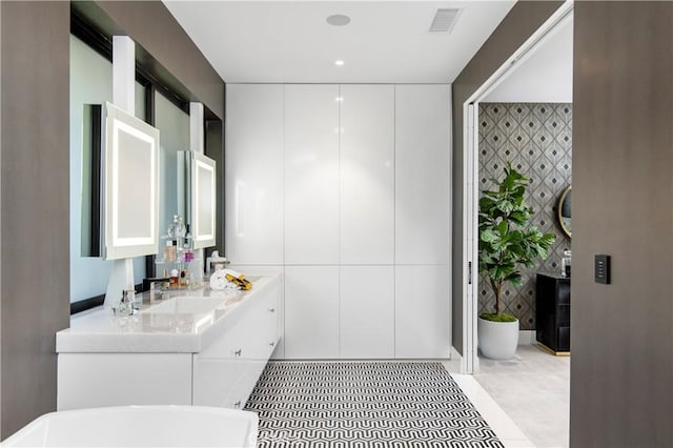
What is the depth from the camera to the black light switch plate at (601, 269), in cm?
178.9
